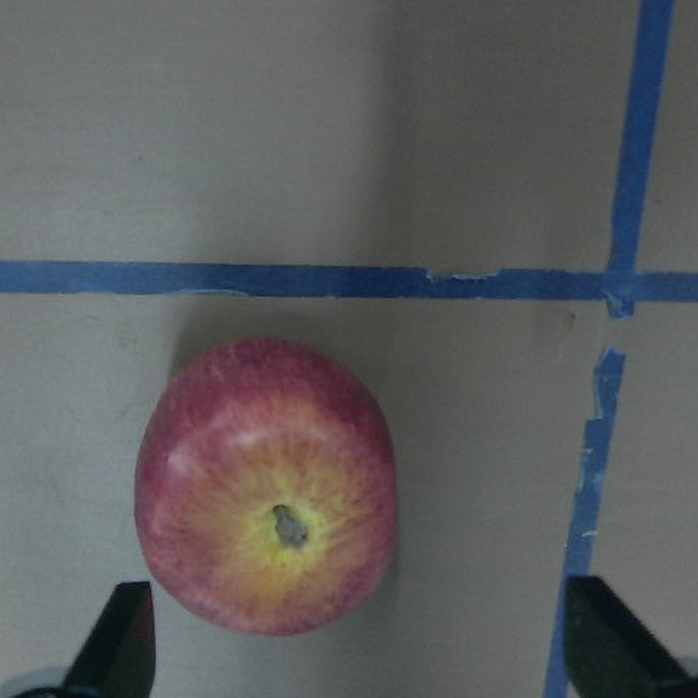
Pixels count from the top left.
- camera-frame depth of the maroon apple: 6 in
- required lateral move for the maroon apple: left
